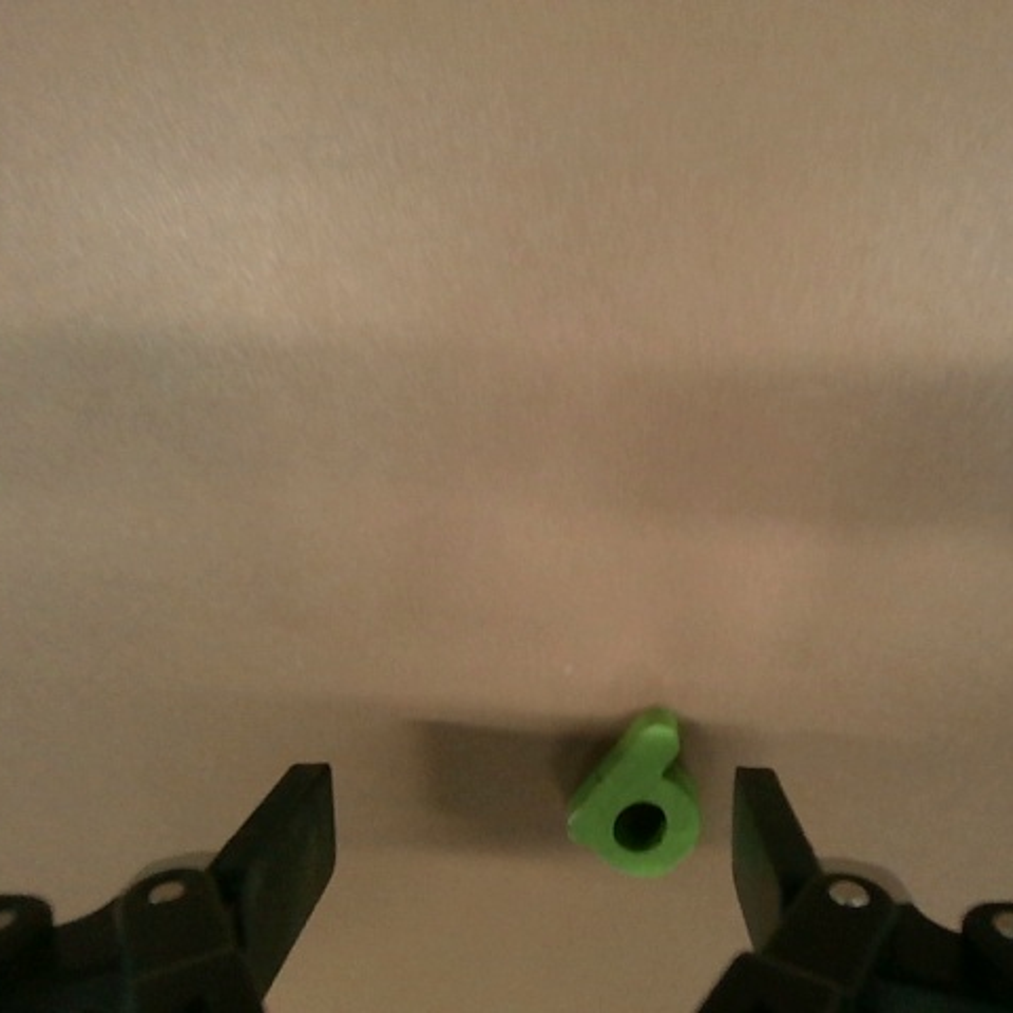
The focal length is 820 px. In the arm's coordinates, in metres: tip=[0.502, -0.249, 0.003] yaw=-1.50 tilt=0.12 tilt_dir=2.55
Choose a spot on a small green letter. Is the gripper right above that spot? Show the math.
Small green letter: pixel (634, 811)
Spot straight below the gripper: (538, 797)
Offset right in the picture ≈ 0.021 m
Offset up in the picture ≈ -0.002 m
Picture right, in the arm's axes = (cos(yaw), sin(yaw)) = (cos(-1.50), sin(-1.50)) = (0.071, -0.997)
Picture up, in the arm's axes = (-sin(yaw), cos(yaw)) = (0.997, 0.071)
Move = offset right × picture right + offset up × picture up = 0.021 × (0.071, -0.997) + (-0.002) × (0.997, 0.071) = (-0.001, -0.021) m
Target = tip + move = (0.502, -0.249) + (-0.001, -0.021) = (0.501, -0.270) m
Length of the move = √((-0.001)² + (-0.021)²) = 0.021 m
Lined up (within 0.02 m)? 0.021 ≥ 0.02, so no
